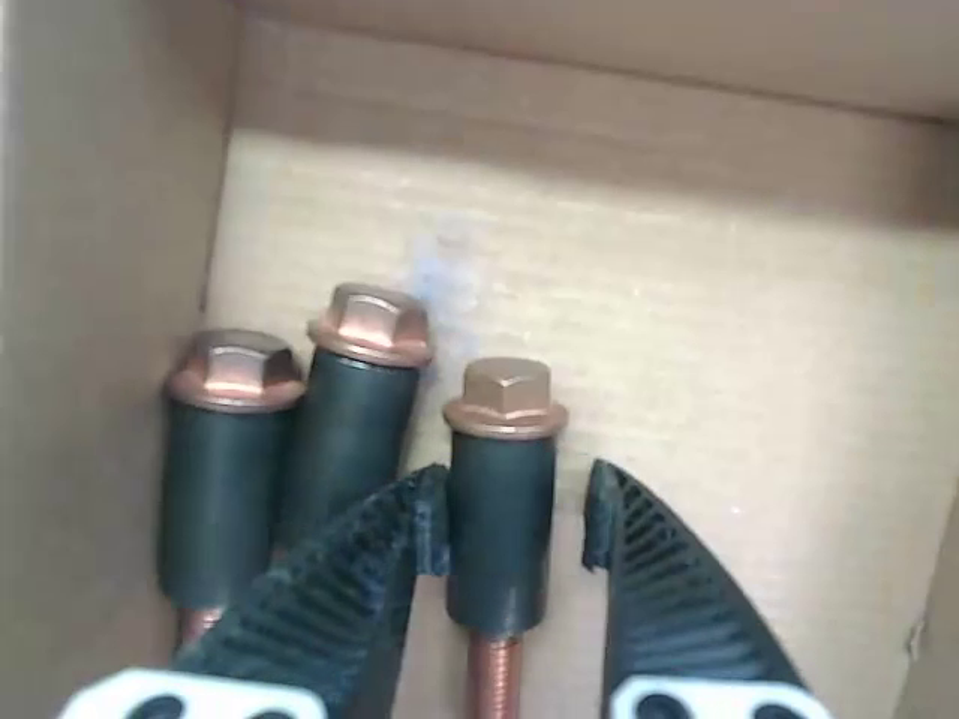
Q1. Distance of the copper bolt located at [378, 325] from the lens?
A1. 0.098 metres

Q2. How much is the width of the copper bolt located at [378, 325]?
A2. 0.016 metres

